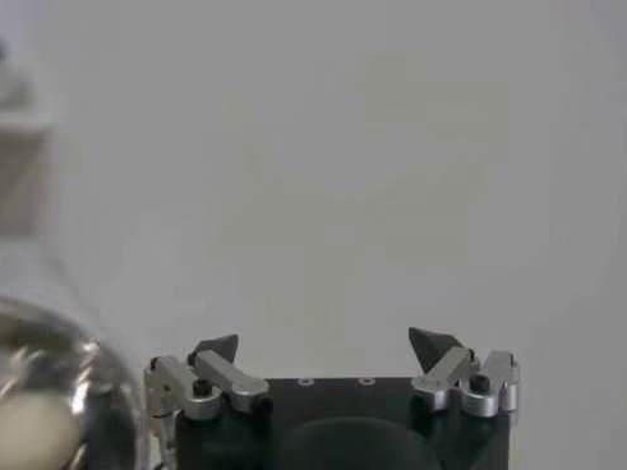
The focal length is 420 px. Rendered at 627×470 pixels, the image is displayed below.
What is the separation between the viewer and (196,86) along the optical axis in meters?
0.581

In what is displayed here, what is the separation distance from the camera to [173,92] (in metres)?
0.607

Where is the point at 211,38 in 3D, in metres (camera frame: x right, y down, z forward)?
(-0.138, -0.263, 0.566)

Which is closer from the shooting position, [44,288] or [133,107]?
[133,107]

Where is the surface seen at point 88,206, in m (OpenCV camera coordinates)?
(-0.398, -0.051, 0.736)

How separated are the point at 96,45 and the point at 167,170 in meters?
0.296

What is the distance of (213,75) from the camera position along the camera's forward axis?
1.847 feet

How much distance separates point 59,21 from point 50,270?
1.530 feet

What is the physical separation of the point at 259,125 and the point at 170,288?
27.3cm

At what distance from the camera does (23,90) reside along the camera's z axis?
837 millimetres

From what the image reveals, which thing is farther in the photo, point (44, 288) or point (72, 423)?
point (44, 288)

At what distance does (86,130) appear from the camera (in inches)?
28.99

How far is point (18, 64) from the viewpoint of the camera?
2.730 ft

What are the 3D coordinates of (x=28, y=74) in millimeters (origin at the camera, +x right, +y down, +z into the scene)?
(-576, -324, 840)

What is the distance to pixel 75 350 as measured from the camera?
1.255 feet

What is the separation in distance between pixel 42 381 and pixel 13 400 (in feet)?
0.084

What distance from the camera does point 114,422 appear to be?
1.140 feet

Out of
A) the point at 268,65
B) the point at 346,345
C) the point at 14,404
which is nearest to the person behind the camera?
the point at 14,404

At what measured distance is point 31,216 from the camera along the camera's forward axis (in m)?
0.849

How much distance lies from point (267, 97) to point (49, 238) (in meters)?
0.576

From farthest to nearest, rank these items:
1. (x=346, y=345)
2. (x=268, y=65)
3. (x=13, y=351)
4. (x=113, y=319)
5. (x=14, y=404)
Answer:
(x=113, y=319), (x=268, y=65), (x=346, y=345), (x=13, y=351), (x=14, y=404)

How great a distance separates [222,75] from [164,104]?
0.120 meters

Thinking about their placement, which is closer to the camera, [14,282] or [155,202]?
[155,202]
